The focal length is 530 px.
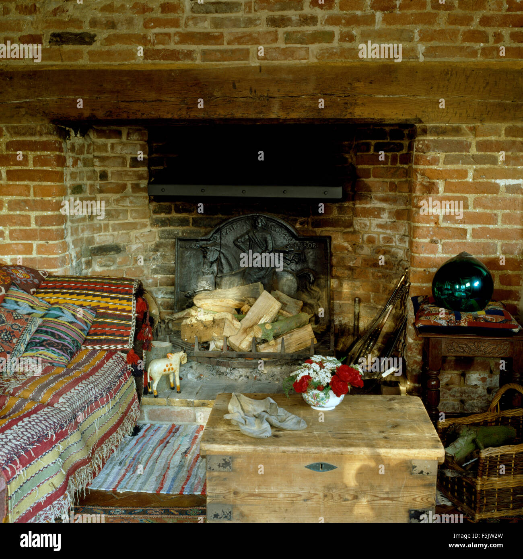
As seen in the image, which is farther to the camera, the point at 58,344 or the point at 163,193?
the point at 163,193

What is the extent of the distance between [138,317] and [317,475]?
1.59 m

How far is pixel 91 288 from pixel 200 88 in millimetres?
1312

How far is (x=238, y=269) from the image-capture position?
377 cm

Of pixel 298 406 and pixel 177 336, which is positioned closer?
pixel 298 406

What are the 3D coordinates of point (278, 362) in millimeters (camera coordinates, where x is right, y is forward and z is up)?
(110, 3432, -533)

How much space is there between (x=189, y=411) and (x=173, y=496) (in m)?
0.71

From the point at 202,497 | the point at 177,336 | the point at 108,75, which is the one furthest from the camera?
the point at 177,336

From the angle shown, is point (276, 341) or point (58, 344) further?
point (276, 341)

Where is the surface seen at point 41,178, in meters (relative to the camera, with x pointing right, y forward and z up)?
(-1.33, 3.22, 0.61)

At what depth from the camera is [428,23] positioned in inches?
110

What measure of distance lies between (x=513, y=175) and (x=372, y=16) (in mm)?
1145

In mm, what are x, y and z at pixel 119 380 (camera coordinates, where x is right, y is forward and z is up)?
(-759, 2848, -539)

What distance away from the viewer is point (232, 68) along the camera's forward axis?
2.89 meters

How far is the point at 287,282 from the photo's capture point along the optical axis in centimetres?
375

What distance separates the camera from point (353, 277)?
12.4ft

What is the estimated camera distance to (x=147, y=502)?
2445 mm

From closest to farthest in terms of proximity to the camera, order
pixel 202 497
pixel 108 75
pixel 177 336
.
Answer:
pixel 202 497 → pixel 108 75 → pixel 177 336

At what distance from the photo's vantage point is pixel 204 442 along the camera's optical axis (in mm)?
2025

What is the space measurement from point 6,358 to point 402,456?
1.94 meters

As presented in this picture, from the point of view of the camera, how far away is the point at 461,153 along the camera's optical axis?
2.93 meters

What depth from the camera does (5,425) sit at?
2117 millimetres

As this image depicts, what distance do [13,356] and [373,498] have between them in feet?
6.06
